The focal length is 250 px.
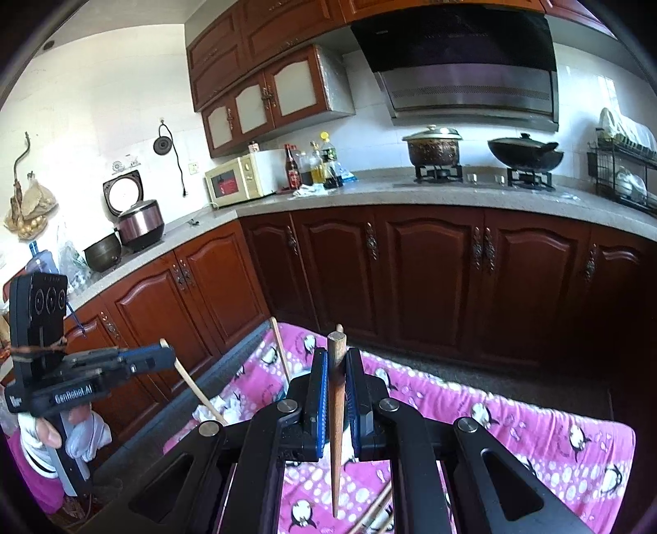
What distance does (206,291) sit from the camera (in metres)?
1.210

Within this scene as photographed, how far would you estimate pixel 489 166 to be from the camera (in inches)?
38.38

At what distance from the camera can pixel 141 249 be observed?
0.968m

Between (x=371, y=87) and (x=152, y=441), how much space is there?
223.4cm

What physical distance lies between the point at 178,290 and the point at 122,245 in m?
0.490

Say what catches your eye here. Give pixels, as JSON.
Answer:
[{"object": "dark brown chopstick", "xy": [338, 415]}]

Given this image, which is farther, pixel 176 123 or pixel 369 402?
pixel 176 123

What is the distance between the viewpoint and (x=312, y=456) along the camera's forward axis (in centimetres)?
6.8

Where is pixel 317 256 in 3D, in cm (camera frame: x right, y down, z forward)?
(-6.2, -16.1, 115.4)

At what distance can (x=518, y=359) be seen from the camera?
82.8 centimetres

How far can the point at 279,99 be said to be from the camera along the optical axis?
1.075m

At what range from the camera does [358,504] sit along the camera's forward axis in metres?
0.277

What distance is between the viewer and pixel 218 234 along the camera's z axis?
1.218 meters

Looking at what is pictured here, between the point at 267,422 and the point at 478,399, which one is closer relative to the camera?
the point at 267,422

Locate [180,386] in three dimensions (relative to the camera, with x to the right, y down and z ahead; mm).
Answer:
(-807, 506, 1121)

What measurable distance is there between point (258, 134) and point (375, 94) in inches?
28.47

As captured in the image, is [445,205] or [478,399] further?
[445,205]

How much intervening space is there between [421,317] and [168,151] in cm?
185.5
